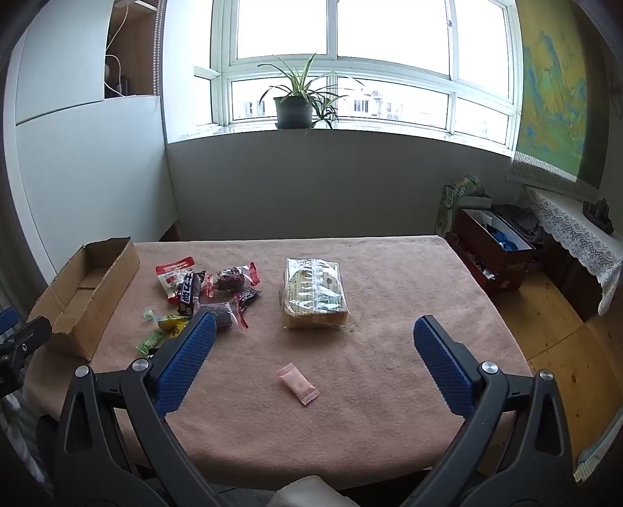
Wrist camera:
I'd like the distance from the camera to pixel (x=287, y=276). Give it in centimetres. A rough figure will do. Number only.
32
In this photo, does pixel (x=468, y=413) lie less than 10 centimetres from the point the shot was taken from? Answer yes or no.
yes
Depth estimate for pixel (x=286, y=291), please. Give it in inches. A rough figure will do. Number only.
12
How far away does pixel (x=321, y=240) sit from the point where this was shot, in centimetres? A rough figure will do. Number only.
47
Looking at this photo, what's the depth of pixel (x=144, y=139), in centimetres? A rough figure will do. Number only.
59
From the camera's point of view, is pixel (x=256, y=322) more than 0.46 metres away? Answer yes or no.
no
